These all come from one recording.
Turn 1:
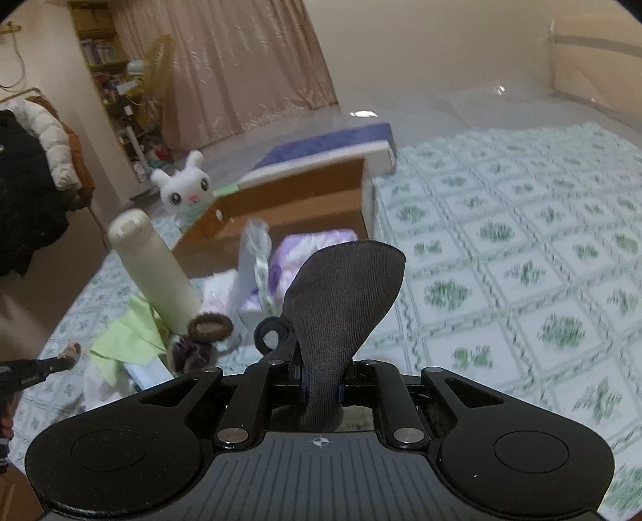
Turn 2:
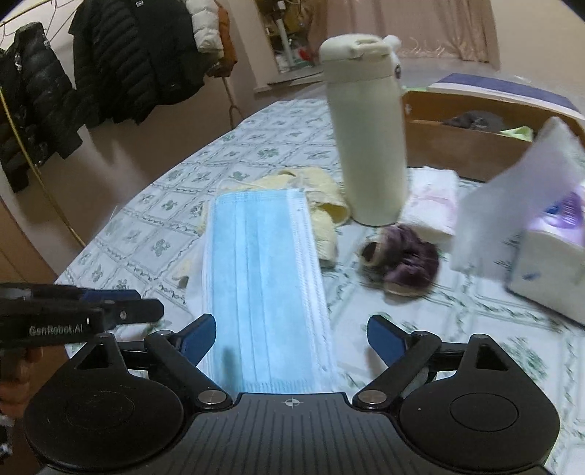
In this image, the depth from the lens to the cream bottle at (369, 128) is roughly 20 centimeters.
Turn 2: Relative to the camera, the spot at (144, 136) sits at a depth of 123 centimeters.
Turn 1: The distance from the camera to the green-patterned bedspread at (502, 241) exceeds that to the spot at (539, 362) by 13 centimeters.
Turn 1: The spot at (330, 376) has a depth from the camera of 10 centimeters.
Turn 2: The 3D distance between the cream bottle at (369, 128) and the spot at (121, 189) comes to 145 centimeters.
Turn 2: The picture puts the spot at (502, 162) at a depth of 23 centimeters.
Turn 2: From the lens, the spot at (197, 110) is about 138 centimeters away.
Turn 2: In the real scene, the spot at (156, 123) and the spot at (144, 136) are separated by 10 centimeters, point to point.
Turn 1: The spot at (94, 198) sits 141 centimeters from the camera.
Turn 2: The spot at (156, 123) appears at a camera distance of 124 centimeters.
